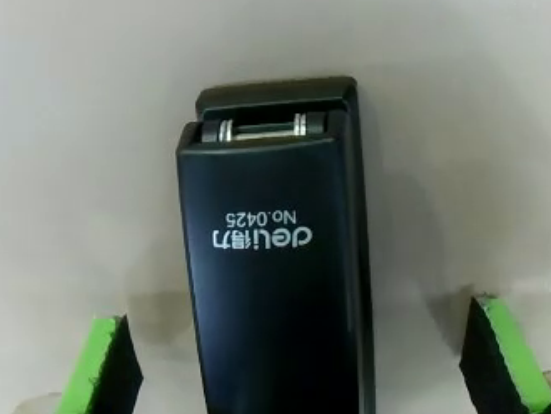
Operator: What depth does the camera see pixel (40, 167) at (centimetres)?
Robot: Roughly 13.8 centimeters.
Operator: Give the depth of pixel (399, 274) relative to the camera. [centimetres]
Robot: The camera is 14.0 centimeters from pixel (399, 274).
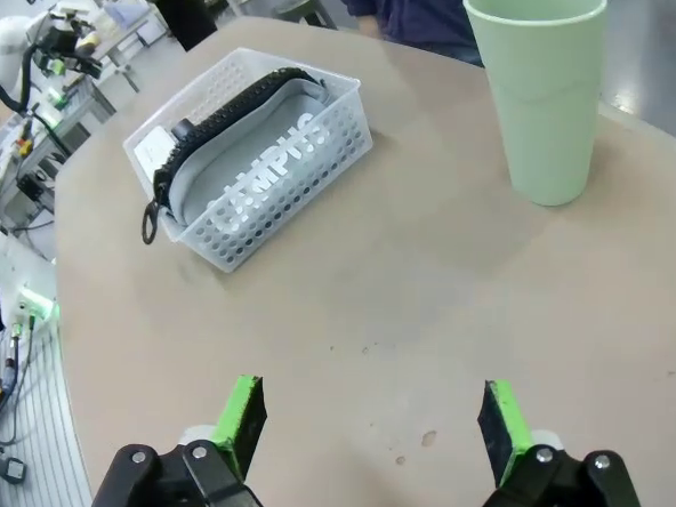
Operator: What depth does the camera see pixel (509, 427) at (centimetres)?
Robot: Roughly 10.1 centimeters.
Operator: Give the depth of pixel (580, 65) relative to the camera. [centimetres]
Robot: The camera is 17.9 centimeters from pixel (580, 65).
